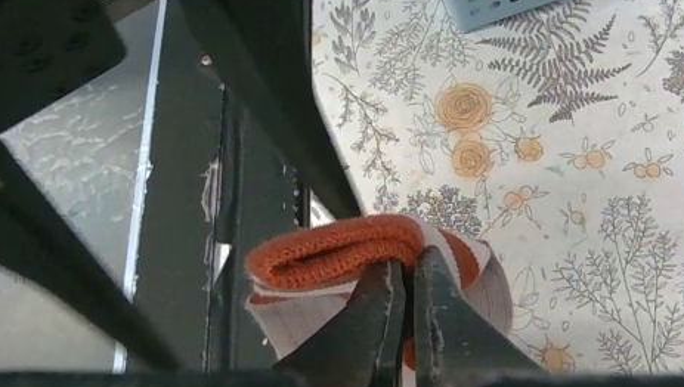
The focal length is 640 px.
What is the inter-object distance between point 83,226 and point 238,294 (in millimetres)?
142

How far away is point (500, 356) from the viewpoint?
0.265ft

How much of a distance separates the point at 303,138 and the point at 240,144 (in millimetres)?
358

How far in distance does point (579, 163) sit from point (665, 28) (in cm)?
12.1

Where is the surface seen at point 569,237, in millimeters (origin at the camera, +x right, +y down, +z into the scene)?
(144, 28, 392)

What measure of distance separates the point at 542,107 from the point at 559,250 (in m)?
0.10

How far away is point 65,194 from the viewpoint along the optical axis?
519 millimetres

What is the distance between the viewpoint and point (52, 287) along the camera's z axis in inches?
5.23

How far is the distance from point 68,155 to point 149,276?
139mm

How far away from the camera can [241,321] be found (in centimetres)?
43.6

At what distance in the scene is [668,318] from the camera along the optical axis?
1.168 ft

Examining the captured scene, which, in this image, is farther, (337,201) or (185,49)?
(185,49)

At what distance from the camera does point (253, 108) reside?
15.4cm

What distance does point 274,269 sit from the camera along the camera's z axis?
0.416 feet

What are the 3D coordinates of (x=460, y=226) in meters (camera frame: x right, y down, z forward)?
(0.078, 0.022, 0.416)

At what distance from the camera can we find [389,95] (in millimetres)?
472

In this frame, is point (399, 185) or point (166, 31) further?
point (166, 31)

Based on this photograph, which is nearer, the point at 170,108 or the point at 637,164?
the point at 637,164

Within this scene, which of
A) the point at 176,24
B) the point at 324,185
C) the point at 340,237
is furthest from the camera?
the point at 176,24

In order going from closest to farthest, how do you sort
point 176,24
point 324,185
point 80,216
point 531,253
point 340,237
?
1. point 340,237
2. point 324,185
3. point 531,253
4. point 80,216
5. point 176,24

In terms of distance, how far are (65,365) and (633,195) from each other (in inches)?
15.62

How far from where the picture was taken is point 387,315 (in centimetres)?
10.0

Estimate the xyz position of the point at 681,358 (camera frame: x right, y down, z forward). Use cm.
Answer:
(19.4, 9.4, 34.6)
